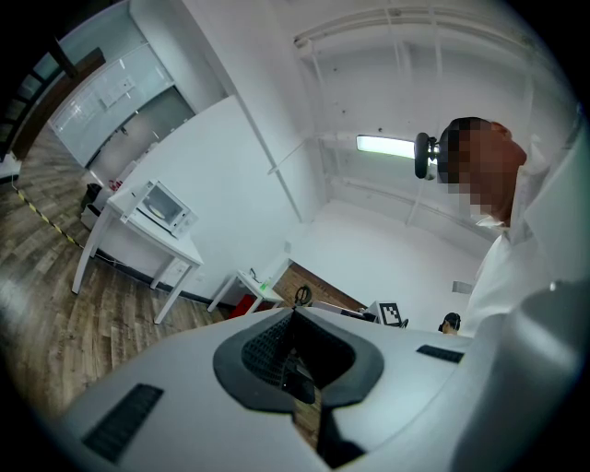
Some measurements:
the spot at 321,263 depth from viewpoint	95 inches.
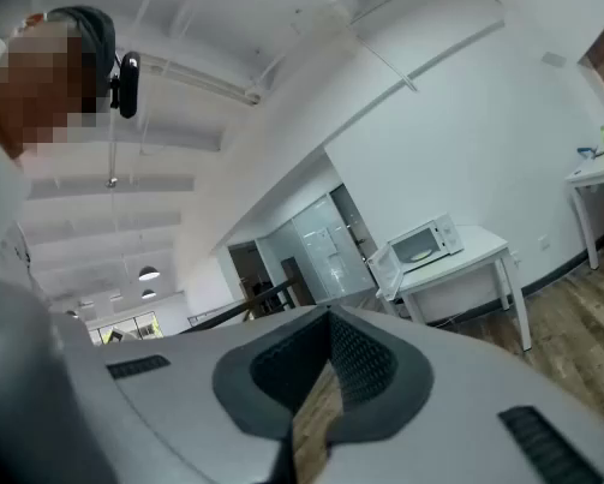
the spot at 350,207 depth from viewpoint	147 inches.
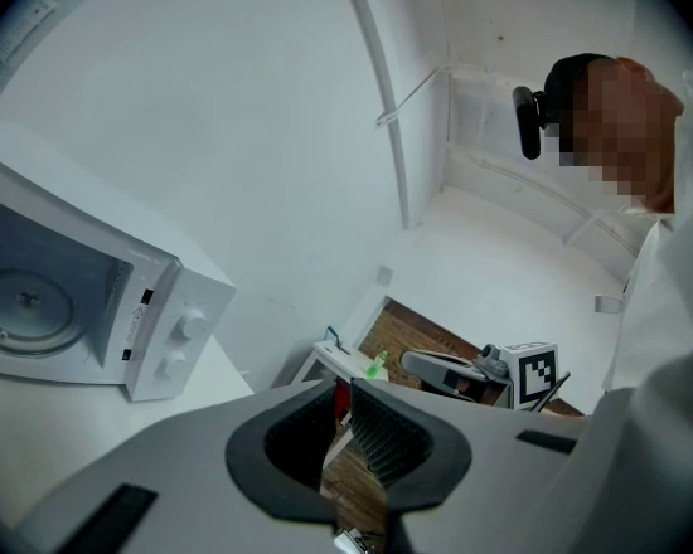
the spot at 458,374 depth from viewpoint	7 inches.
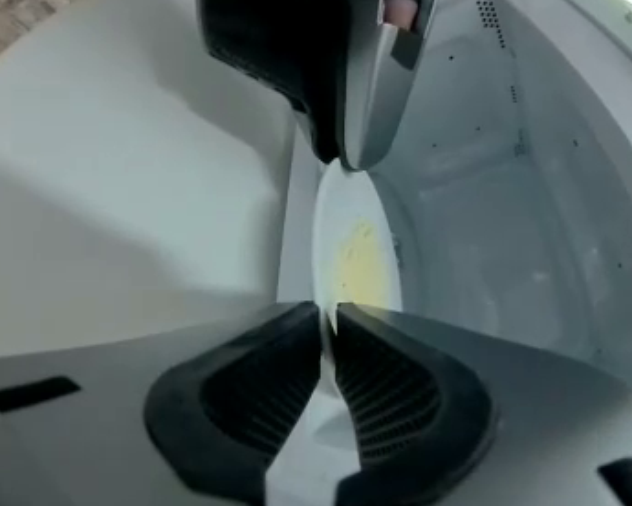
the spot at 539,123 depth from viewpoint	9 inches.
